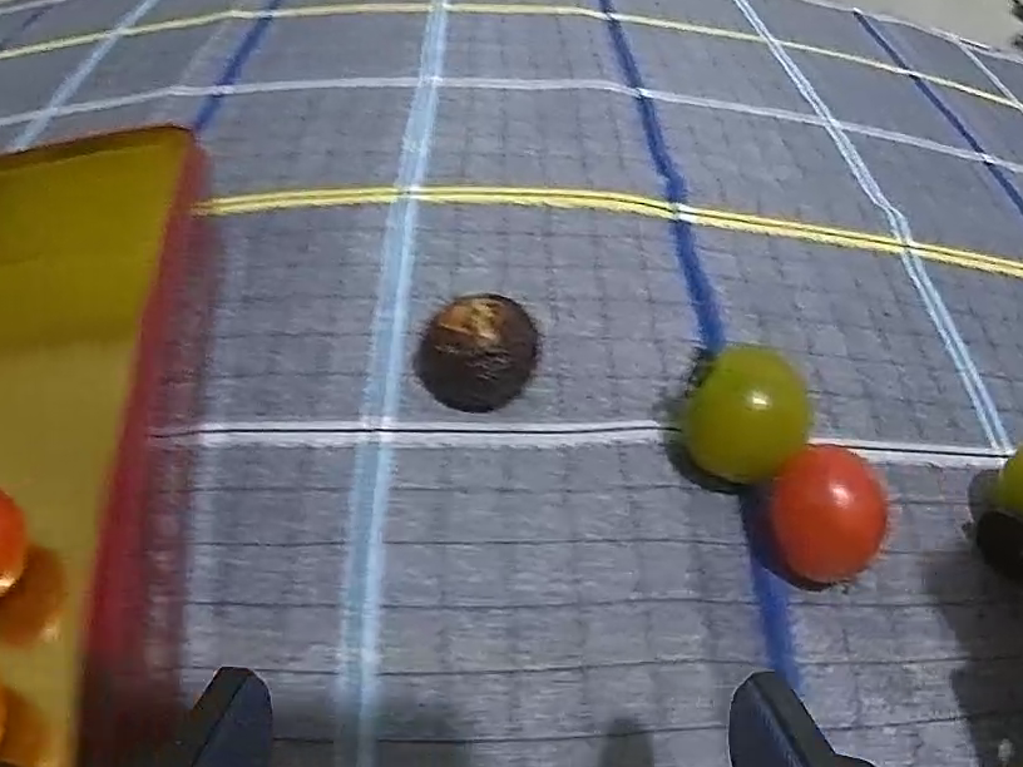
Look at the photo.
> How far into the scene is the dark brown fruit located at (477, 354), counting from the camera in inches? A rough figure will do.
8
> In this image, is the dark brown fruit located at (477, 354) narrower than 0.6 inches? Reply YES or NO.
NO
